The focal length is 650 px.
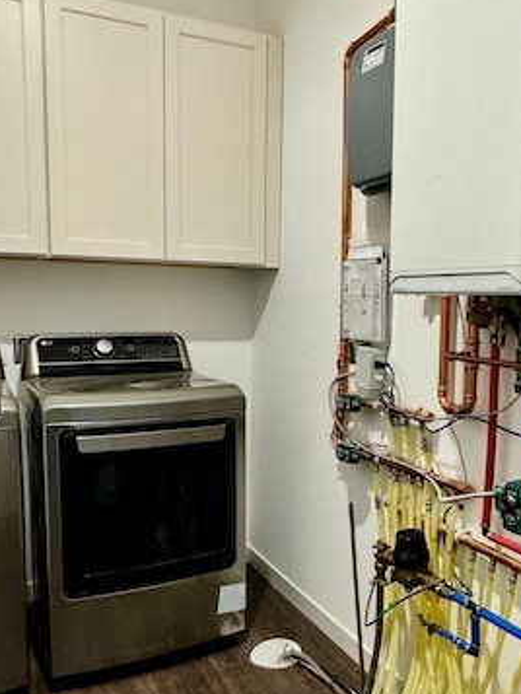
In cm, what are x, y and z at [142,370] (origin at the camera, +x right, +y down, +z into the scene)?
(-47, 11, 273)

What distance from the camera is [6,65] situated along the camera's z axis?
2337 mm

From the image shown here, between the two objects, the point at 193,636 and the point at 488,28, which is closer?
the point at 488,28

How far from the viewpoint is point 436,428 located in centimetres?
179

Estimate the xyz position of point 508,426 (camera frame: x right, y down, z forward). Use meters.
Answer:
(0.61, 0.20, 1.55)

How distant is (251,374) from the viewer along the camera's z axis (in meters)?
3.11

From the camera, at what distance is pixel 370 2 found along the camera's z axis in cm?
212

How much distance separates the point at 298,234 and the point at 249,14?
1.11m

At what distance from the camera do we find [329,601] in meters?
2.42

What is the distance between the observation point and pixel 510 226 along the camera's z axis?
1.20m

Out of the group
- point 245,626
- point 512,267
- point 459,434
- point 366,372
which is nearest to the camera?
point 512,267

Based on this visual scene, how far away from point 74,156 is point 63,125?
0.11 m

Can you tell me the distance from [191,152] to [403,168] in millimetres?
1303

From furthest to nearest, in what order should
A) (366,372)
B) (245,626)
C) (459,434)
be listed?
(245,626) → (366,372) → (459,434)

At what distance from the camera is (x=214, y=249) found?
2683 millimetres

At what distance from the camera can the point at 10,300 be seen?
8.78 feet

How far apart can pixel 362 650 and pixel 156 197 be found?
1801 mm

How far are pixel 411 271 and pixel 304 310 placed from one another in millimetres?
1135

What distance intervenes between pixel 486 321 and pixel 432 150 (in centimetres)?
44

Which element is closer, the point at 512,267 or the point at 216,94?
the point at 512,267

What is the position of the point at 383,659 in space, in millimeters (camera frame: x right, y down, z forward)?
(370, 923, 1843)

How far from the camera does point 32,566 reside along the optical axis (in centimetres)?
262
